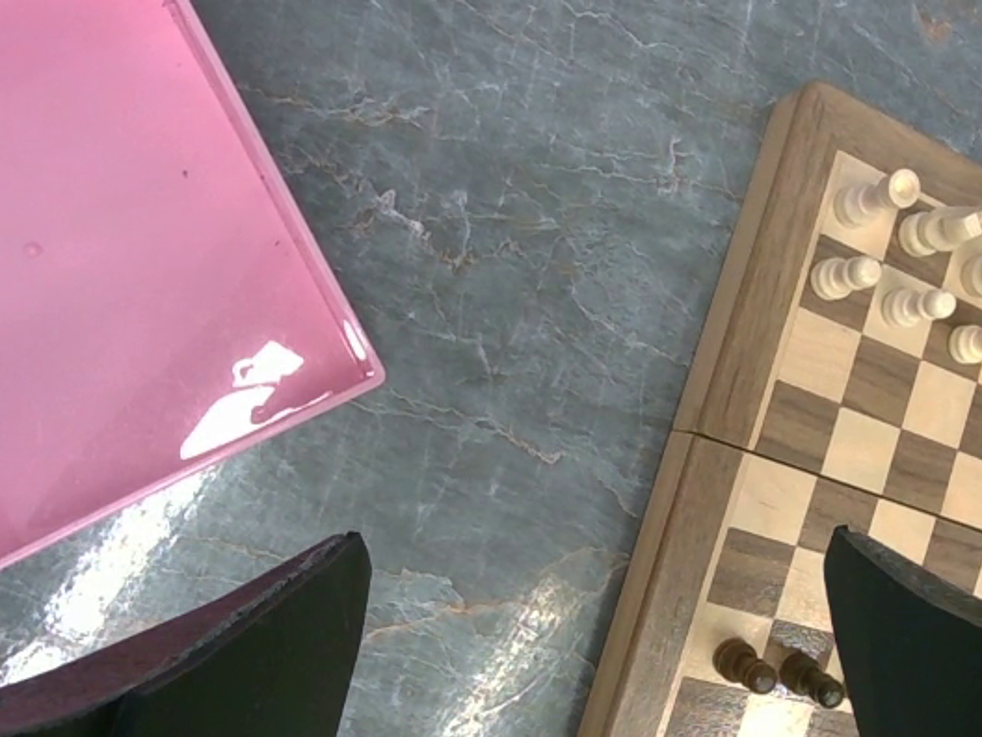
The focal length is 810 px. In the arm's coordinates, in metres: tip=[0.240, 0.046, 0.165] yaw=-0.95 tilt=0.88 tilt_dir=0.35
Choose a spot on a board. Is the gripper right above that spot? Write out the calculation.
Board: pixel (841, 428)
Spot straight below the gripper: (467, 482)
Error right in the image ≈ 0.142 m
Error up in the image ≈ 0.020 m
Image right, in the arm's axes = (cos(yaw), sin(yaw)) = (cos(-0.95), sin(-0.95)) = (0.582, -0.813)
Image up, in the arm's axes = (-sin(yaw), cos(yaw)) = (0.813, 0.582)
Move = error right × image right + error up × image up = 0.142 × (0.582, -0.813) + 0.020 × (0.813, 0.582) = (0.099, -0.104) m
New position = tip + move = (0.240, 0.046) + (0.099, -0.104) = (0.339, -0.058) m
Length of the move = √(0.099² + (-0.104)²) = 0.144 m
Lined up (within 0.02 m)? 0.144 ≥ 0.02, so no
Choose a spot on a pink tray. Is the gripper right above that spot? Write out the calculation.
Pink tray: pixel (80, 324)
Spot straight below the gripper: (467, 482)
Error right in the image ≈ -0.123 m
Error up in the image ≈ 0.053 m
Image right, in the arm's axes = (cos(yaw), sin(yaw)) = (cos(-0.95), sin(-0.95)) = (0.582, -0.813)
Image up, in the arm's axes = (-sin(yaw), cos(yaw)) = (0.813, 0.582)
Move = error right × image right + error up × image up = -0.123 × (0.582, -0.813) + 0.053 × (0.813, 0.582) = (-0.028, 0.131) m
New position = tip + move = (0.240, 0.046) + (-0.028, 0.131) = (0.212, 0.177) m
Length of the move = √((-0.028)² + 0.131²) = 0.134 m
Lined up (within 0.02 m)? 0.134 ≥ 0.02, so no
